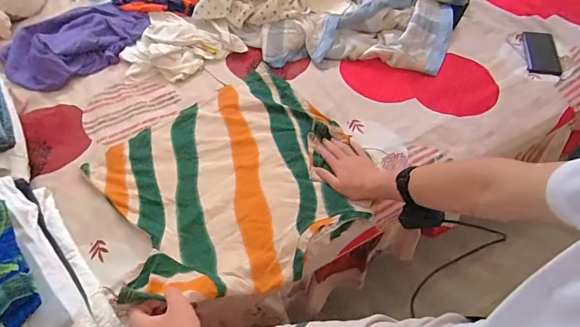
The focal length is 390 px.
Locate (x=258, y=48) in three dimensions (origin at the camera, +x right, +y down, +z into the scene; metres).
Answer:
(-0.087, -0.316, 1.073)

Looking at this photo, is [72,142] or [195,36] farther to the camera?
[195,36]

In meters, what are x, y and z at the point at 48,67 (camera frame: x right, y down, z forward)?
(-0.600, -0.239, 0.969)

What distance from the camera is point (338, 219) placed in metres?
0.729

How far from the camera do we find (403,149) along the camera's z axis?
842mm

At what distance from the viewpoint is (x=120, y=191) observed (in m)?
0.760

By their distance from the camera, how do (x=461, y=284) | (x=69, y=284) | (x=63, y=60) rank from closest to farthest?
(x=69, y=284), (x=63, y=60), (x=461, y=284)

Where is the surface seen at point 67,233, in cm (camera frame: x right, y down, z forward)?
(-39.9, 12.6, 70.0)

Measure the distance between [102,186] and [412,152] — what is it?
25.48 inches

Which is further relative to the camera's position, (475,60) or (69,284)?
(475,60)

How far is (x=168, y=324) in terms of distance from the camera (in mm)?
493

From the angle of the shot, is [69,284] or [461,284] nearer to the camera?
[69,284]

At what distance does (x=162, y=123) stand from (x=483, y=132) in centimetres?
71.6

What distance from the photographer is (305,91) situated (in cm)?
94.2

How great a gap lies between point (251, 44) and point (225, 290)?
0.715 metres

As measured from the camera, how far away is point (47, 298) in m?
0.531

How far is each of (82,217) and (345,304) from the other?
683 mm

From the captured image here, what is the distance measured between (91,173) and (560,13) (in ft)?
4.238

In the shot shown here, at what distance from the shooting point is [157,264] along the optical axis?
64.8cm

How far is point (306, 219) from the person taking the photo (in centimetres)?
72.2

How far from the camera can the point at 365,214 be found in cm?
73.6

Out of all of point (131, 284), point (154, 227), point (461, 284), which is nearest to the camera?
point (131, 284)

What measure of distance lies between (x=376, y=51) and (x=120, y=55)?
0.666m
